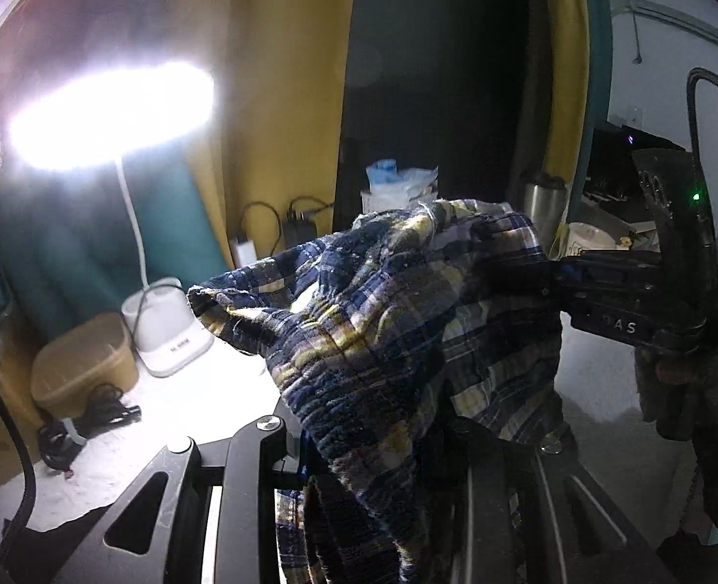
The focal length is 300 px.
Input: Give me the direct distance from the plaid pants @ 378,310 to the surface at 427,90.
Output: Best guess: 59.5 centimeters.
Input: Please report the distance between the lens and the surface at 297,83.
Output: Maybe 32.4 centimeters.
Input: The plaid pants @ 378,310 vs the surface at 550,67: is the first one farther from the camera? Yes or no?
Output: No.
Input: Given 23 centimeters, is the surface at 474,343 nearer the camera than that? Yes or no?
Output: Yes.
